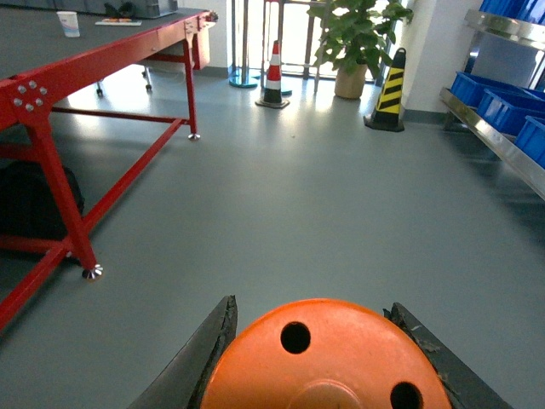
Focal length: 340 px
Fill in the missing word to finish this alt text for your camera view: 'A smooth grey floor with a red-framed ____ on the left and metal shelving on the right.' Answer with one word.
table

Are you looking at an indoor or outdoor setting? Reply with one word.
Indoor

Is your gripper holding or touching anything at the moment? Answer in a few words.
No, nothing visible

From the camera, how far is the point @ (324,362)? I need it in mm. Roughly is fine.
64

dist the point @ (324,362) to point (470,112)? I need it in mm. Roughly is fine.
2883

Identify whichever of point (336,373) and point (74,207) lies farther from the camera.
point (74,207)

